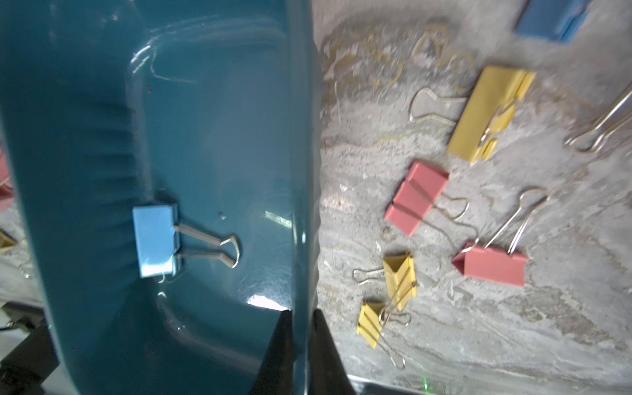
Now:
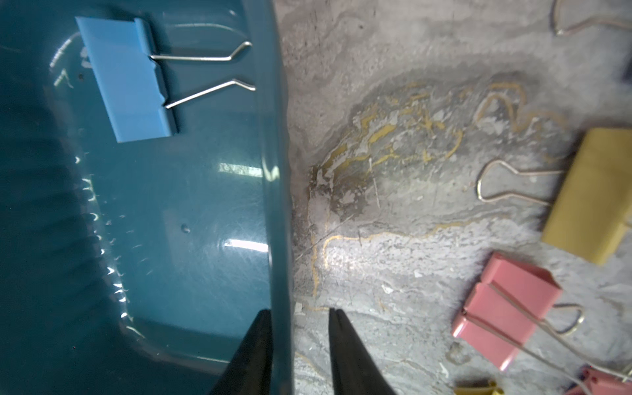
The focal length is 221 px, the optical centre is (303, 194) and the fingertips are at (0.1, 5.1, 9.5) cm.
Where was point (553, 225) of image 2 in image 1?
[454, 139]
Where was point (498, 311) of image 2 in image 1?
[414, 200]
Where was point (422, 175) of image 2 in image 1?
[372, 99]
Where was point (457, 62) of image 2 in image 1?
[403, 4]
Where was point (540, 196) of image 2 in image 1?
[451, 118]
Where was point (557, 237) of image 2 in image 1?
[455, 147]
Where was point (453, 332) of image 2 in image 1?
[385, 217]
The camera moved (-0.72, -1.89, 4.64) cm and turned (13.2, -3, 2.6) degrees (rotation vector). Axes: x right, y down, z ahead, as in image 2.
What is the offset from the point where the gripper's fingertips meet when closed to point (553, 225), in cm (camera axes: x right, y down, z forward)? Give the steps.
Match in image 1: (454, 139)
Lens distortion: small
Without the rotation = (454, 139) rotated by (-13.2, 3, -2.6) degrees = (465, 183)
Shift in x = 465 - 553 = -88 px
Pixels from centre = 465 - 303 = 162 px
Depth = (focal length * move right - pixels from centre * move ahead) / shift = (221 * (-0.72) - 162 * 4.64) / (-88) = (-159.12 - 751.68) / (-88) = -910.8 / (-88) = 10.3 cm
Right of the camera = (x - centre x) * depth / focal length = (553 - 303) * 10.3 / 221 = 11.7 cm
Down from the camera = (y - centre y) * depth / focal length = (225 - 194) * 10.3 / 221 = 1.4 cm
Offset = (right, down, depth) - fingertips = (11.7, 1.4, 10.3) - (0.1, 5.1, 9.5) = (11.6, -3.7, 0.8) cm
Would closing now pinch that exact spot? no
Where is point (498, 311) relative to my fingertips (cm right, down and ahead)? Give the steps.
Match in image 1: (414, 200)
Lens distortion: small
Without the rotation = (414, 200) rotated by (-13.2, 3, -2.6) degrees = (434, 247)
Shift in x = 434 - 498 = -64 px
Pixels from centre = 434 - 303 = 131 px
Depth = (focal length * move right - pixels from centre * move ahead) / shift = (221 * (-0.72) - 131 * 4.64) / (-64) = (-159.12 - 607.84) / (-64) = -766.96 / (-64) = 12.0 cm
Right of the camera ≈ 10.6 cm
Down from the camera ≈ 5.9 cm
Offset = (right, down, depth) - fingertips = (10.6, 5.9, 12.0) - (0.1, 5.1, 9.5) = (10.5, 0.8, 2.5) cm
Would closing now pinch that exact spot? no
